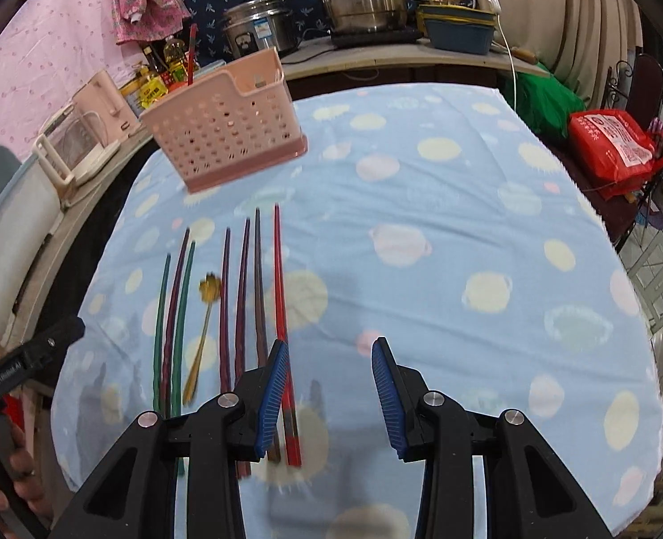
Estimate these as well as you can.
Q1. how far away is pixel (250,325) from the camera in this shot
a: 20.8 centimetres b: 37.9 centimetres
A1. a

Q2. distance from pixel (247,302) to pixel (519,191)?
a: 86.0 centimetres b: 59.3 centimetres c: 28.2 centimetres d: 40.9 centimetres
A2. c

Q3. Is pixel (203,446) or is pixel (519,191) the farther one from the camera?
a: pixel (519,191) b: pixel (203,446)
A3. a

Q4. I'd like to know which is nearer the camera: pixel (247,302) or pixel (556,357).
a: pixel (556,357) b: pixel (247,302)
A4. a

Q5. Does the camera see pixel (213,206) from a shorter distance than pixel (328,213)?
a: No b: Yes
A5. a

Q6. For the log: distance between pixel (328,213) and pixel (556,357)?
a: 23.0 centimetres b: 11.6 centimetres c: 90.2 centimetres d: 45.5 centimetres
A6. a

